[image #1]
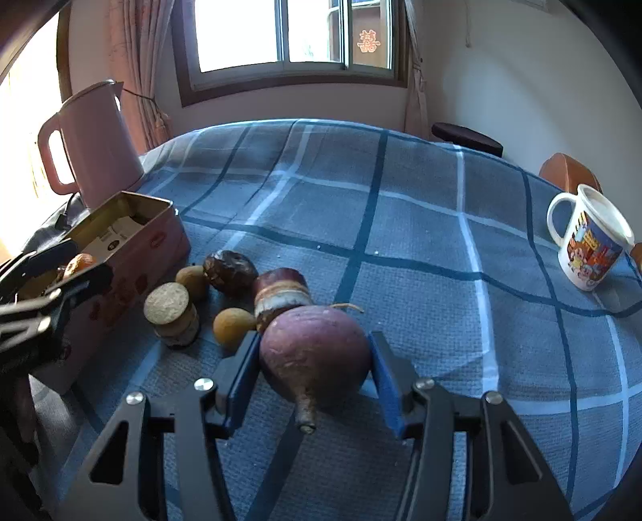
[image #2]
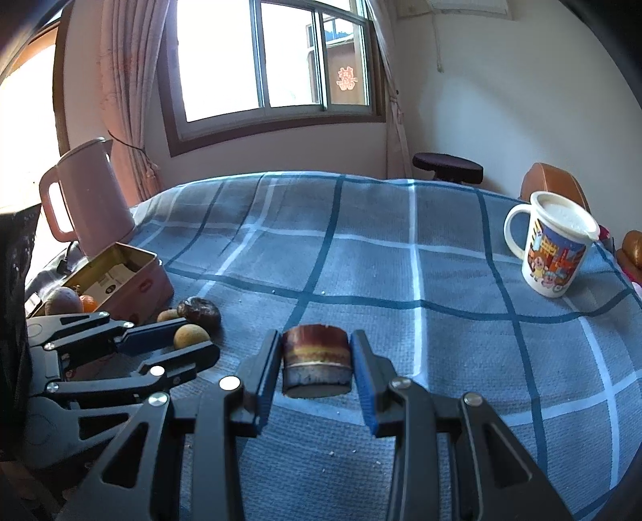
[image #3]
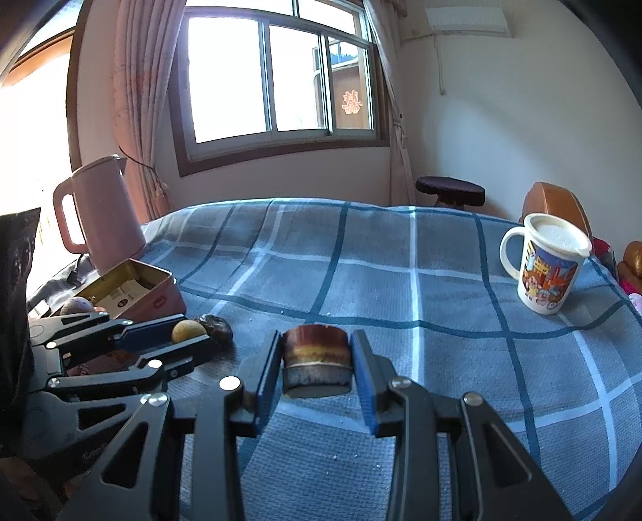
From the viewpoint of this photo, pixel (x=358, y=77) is one hundred sixty-nine centimetres away.
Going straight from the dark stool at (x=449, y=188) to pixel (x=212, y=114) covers one hundred seventy-three centimetres.
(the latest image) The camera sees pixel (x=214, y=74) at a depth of ninety-six centimetres.
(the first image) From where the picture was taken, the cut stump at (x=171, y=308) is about thirteen centimetres away.
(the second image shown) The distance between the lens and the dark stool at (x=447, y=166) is one hundred fifty-four centimetres.
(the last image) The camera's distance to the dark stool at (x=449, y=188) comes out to one hundred sixty-two centimetres.
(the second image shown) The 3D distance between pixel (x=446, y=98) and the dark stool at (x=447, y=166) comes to eighty-five centimetres.
